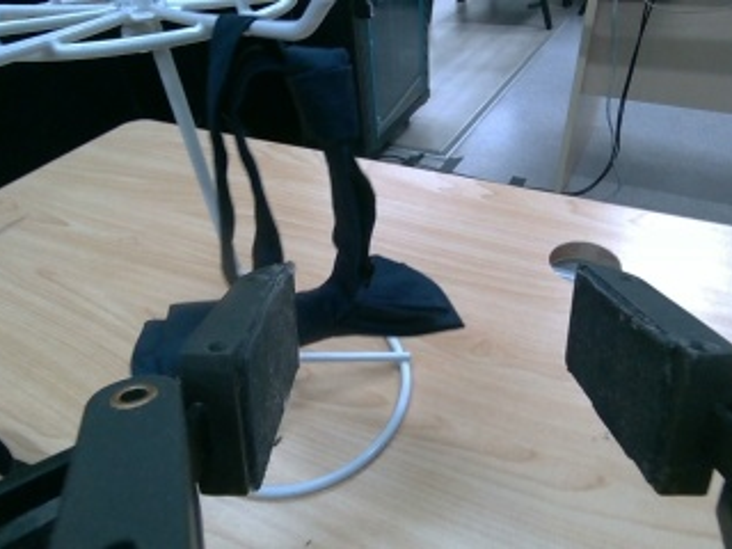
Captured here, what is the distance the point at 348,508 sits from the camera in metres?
0.24

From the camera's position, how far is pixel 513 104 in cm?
208.1

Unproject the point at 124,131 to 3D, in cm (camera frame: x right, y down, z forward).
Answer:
(-28.3, -16.8, 59.9)

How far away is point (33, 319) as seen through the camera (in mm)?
363

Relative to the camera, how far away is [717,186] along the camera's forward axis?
150.0cm

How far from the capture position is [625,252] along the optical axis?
1.166 ft

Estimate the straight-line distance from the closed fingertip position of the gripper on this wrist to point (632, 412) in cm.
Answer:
4.7

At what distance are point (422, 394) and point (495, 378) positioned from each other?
0.04 metres

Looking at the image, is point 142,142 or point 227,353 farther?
point 142,142

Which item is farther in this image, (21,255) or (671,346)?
(21,255)

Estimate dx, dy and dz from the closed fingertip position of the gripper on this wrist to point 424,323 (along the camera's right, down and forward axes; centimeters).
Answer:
(0.6, 1.1, 6.9)

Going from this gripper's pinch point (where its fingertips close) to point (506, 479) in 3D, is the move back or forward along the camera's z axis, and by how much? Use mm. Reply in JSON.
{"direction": "forward", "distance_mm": 128}

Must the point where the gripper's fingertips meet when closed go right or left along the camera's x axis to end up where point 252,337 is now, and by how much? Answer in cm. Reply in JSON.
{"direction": "left", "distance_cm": 3.2}

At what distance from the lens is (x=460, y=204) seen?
42.1 centimetres

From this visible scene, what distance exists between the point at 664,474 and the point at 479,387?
21.5 cm

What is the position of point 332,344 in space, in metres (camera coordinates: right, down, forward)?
(-0.020, 0.044, 0.315)

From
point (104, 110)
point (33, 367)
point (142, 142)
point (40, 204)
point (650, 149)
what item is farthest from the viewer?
point (650, 149)

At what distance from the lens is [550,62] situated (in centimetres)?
239.6

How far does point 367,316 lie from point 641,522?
163 mm

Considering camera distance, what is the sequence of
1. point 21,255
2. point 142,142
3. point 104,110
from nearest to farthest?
point 21,255 < point 142,142 < point 104,110

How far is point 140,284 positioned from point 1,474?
0.496 ft

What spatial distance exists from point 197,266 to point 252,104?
111.8 centimetres

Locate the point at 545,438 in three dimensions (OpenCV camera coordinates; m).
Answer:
(0.094, 0.085, 0.254)

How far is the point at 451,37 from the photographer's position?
282.1 centimetres

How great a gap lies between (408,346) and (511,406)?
7.2 centimetres

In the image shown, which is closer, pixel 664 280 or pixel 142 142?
pixel 664 280

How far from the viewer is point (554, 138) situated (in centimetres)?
183.3
